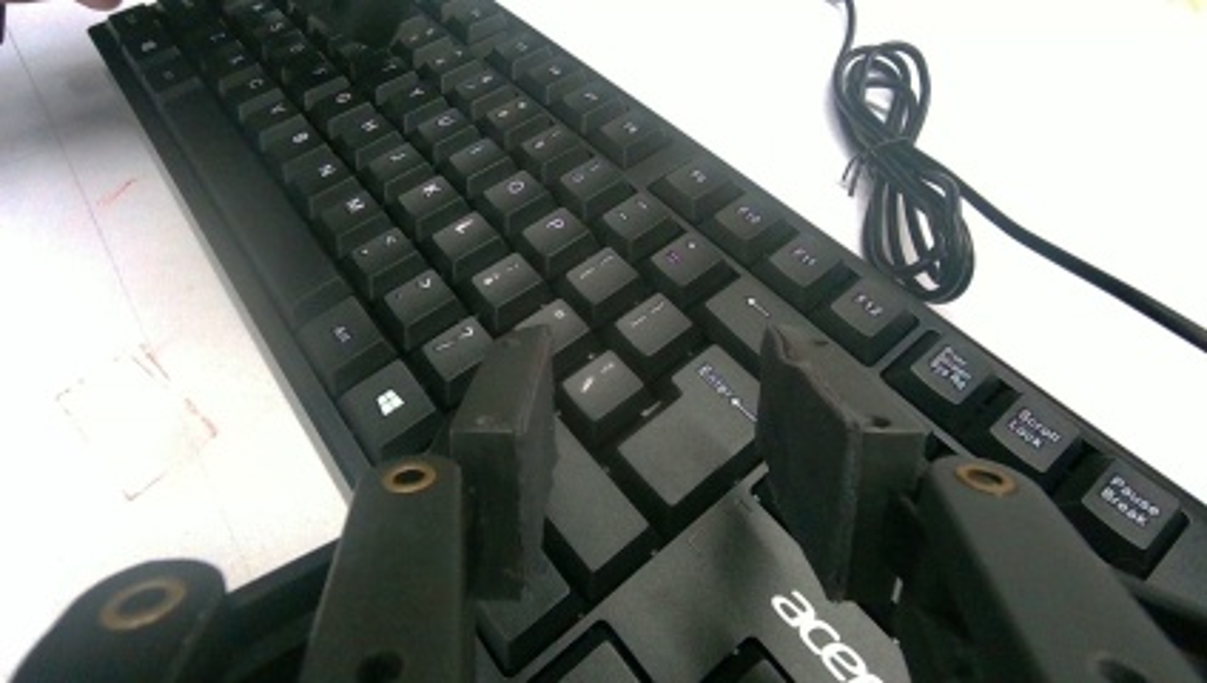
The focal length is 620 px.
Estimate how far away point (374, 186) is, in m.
0.177
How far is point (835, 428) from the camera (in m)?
0.074
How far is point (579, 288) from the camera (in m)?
0.148
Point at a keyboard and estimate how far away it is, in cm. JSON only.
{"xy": [442, 192], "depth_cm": 16.9}
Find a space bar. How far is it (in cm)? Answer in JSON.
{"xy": [294, 268], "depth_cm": 15.9}
